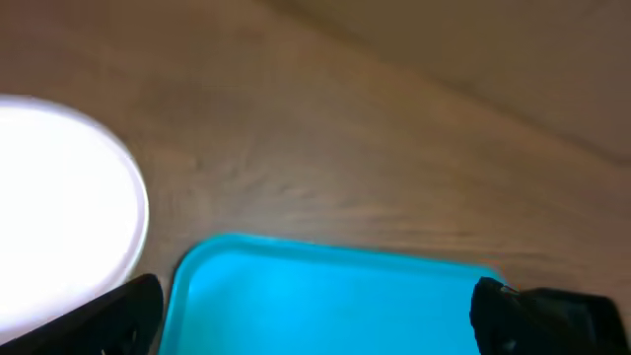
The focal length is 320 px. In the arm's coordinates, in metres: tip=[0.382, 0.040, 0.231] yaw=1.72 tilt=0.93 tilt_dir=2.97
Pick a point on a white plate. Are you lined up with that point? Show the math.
White plate: pixel (59, 208)
Spot straight below the gripper: (215, 307)
Gap right in the picture ≈ -0.136 m
Gap up in the picture ≈ 0.074 m
Picture right, in the arm's axes = (cos(yaw), sin(yaw)) = (cos(1.72), sin(1.72)) = (-0.149, 0.989)
Picture up, in the arm's axes = (-sin(yaw), cos(yaw)) = (-0.989, -0.149)
Move = gap right × picture right + gap up × picture up = -0.136 × (-0.149, 0.989) + 0.074 × (-0.989, -0.149) = (-0.053, -0.146) m
New position = tip + move = (0.382, 0.040) + (-0.053, -0.146) = (0.329, -0.106) m
Distance to move = √((-0.053)² + (-0.146)²) = 0.155 m
Lined up (within 0.02 m)? 0.155 ≥ 0.02, so no
